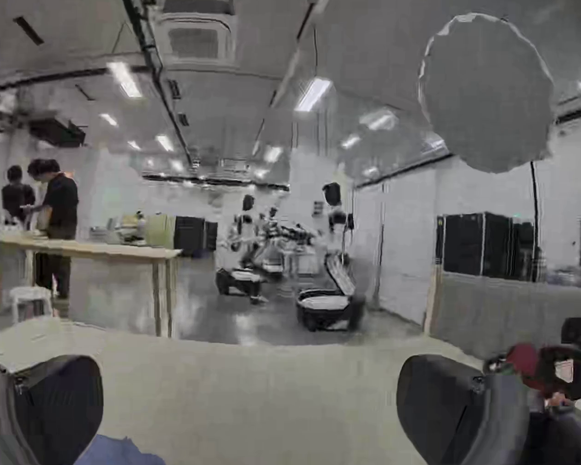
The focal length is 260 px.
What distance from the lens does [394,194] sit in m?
3.370

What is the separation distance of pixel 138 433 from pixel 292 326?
2380mm

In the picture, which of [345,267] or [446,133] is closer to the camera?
[446,133]

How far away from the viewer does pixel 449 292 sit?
1.150m

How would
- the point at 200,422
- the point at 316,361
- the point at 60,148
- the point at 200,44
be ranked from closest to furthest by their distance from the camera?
1. the point at 200,422
2. the point at 316,361
3. the point at 200,44
4. the point at 60,148

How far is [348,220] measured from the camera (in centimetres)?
270.7

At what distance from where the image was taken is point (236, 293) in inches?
149.09

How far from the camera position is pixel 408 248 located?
9.994 ft

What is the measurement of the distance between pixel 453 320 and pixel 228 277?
3.190 meters

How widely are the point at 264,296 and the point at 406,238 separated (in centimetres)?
227.3

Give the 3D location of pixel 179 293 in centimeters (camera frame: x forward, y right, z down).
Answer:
(363.3, -166.2, 94.3)

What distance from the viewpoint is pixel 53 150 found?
16.413 ft

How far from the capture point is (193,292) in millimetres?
3837

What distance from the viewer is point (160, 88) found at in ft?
13.501

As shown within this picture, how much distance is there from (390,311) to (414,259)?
0.798 m

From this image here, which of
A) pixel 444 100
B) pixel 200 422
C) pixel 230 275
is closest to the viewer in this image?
pixel 200 422

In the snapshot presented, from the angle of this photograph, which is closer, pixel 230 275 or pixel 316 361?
pixel 316 361

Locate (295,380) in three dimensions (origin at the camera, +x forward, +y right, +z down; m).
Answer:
(0.794, 0.029, 0.498)

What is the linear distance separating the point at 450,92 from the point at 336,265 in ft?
6.534

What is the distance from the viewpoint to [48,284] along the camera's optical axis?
2079 millimetres

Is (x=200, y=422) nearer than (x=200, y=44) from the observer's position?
Yes

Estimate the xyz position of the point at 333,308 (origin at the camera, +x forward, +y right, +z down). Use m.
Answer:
(2.558, 0.443, 0.757)

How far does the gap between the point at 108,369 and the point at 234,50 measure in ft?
11.670
